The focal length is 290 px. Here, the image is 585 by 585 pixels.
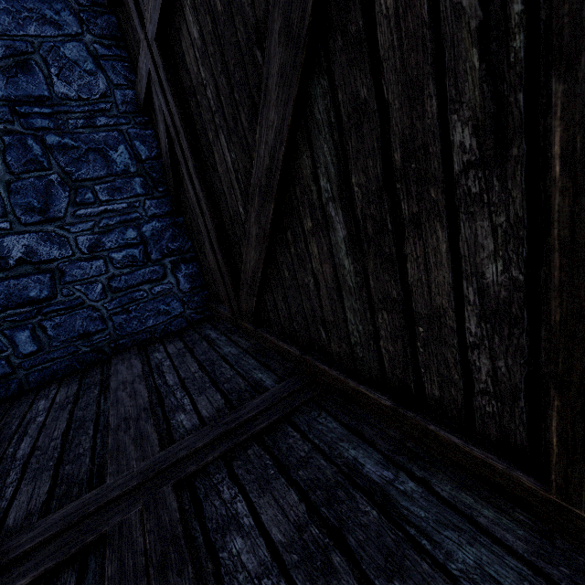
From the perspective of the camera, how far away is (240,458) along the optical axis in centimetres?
177

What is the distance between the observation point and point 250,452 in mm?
1795

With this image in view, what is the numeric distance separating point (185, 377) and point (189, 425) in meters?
0.80

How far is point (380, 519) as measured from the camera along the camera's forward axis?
1257 mm

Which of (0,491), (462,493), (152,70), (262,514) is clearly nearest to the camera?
(462,493)

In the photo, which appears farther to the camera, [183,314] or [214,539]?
[183,314]

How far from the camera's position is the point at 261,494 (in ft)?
4.94

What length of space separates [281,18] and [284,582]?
7.45 feet

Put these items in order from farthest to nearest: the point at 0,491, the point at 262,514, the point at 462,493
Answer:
the point at 0,491
the point at 262,514
the point at 462,493

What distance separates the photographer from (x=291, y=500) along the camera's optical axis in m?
1.44

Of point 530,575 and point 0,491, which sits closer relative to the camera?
point 530,575

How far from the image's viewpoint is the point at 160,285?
423cm

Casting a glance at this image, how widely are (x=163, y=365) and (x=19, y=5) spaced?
423 centimetres

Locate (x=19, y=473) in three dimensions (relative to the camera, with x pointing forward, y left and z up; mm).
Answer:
(2109, 1968, -1302)

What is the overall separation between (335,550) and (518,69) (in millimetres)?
1712

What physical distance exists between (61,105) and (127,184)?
3.38 ft

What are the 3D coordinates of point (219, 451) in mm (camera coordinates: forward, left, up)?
(1818, 452, -986)

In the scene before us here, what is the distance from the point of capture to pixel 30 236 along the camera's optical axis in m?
3.45

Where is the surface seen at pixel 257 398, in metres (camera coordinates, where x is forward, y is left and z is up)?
(2.21, 0.27, -0.81)

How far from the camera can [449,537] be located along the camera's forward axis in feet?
3.74

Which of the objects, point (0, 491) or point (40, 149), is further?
point (40, 149)

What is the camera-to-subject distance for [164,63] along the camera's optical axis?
2.56m

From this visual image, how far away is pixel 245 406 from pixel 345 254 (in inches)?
54.0
